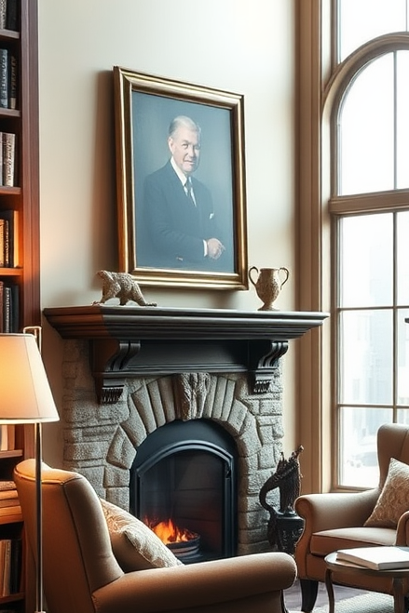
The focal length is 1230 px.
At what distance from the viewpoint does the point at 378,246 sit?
23.8 feet

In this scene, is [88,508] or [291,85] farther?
[291,85]

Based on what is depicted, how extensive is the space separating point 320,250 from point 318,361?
0.66 meters

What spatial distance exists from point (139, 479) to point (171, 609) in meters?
1.89

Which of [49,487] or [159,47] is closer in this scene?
[49,487]

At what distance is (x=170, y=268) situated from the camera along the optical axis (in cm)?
632

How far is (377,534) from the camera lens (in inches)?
225

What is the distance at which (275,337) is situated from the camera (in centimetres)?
659

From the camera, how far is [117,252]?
603 centimetres

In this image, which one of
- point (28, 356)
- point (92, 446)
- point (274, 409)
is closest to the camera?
point (28, 356)

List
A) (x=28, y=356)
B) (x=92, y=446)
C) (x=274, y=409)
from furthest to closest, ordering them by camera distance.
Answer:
(x=274, y=409)
(x=92, y=446)
(x=28, y=356)

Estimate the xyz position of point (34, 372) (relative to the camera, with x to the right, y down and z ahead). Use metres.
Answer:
(-0.58, 0.23, 4.16)

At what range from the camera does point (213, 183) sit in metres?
6.65

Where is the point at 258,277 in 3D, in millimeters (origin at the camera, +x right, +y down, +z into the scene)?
(295, -156, 6767)

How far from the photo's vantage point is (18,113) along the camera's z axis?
16.6 ft

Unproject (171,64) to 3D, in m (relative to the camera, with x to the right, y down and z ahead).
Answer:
(-0.17, -1.25, 6.44)

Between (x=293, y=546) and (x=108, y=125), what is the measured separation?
7.99 ft

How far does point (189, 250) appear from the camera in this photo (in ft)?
21.1

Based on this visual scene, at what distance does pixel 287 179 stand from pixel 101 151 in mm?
1683

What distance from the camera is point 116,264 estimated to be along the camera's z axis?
237 inches

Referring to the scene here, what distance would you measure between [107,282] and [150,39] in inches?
56.1

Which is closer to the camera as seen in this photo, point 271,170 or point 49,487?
point 49,487

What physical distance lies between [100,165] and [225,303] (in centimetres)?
118
